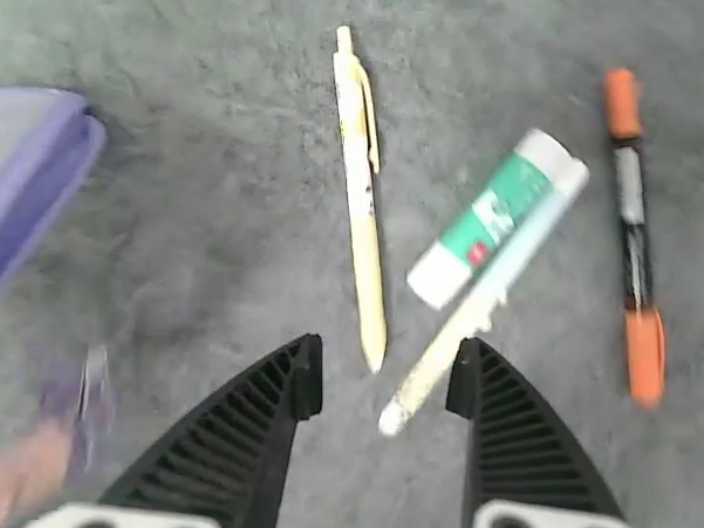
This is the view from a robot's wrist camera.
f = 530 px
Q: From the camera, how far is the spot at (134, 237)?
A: 0.240 meters
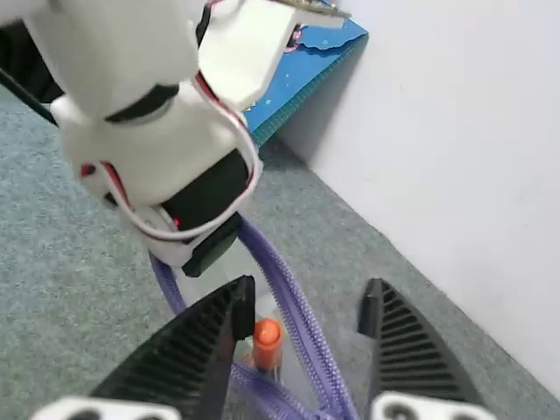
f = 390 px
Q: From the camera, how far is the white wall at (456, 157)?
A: 0.472 meters
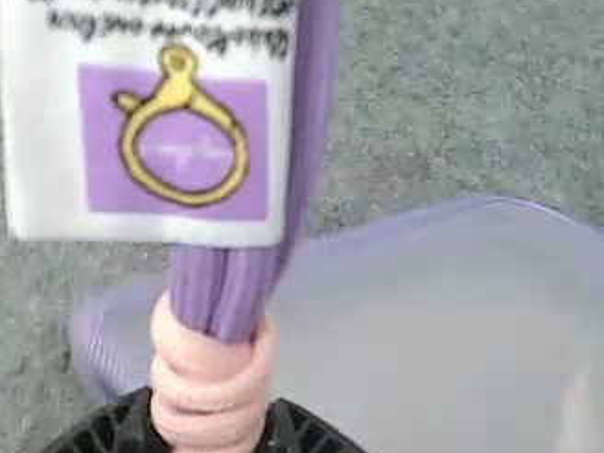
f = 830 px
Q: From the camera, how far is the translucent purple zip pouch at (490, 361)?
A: 0.303 meters
